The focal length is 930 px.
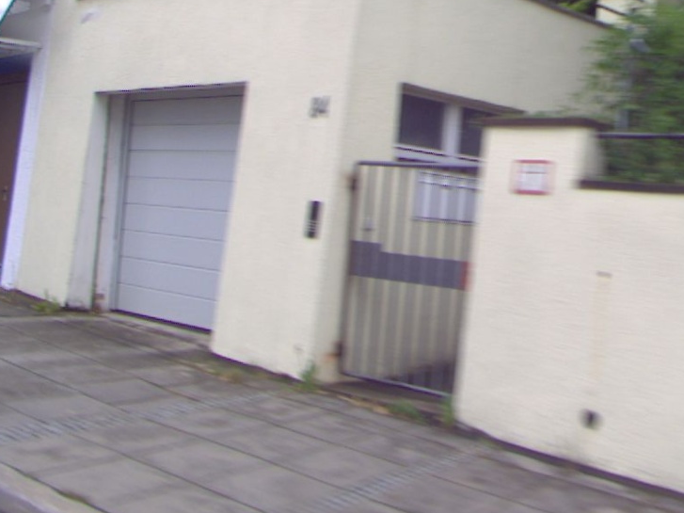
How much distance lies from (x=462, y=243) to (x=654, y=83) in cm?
232

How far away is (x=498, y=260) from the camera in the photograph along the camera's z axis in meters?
5.61

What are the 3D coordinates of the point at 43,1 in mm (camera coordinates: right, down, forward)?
(-3040, -2555, 10120)

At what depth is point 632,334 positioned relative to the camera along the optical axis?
16.3 feet

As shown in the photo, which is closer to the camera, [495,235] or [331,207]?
[495,235]

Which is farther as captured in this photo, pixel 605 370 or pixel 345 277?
pixel 345 277

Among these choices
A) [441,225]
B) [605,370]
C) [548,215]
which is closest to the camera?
[605,370]

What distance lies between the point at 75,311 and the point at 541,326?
5326mm

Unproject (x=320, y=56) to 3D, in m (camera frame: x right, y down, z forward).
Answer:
(-0.15, -1.41, 6.87)

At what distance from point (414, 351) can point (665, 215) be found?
9.04 ft

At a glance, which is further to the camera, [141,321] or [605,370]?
[141,321]

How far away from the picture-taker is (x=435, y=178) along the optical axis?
23.5ft

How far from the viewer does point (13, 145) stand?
451 inches

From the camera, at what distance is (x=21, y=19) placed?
10.7 metres

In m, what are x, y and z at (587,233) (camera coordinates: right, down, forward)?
(1.41, -0.12, 5.20)

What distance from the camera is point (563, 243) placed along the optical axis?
530cm

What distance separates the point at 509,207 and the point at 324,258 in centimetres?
158

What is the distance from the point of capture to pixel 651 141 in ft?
17.0

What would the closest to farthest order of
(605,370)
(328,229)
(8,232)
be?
(605,370)
(328,229)
(8,232)

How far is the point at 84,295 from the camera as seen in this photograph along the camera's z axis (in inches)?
367

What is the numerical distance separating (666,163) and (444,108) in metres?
2.51

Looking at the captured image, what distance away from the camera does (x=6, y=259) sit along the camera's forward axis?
10.2 meters

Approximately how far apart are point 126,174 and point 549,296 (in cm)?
544
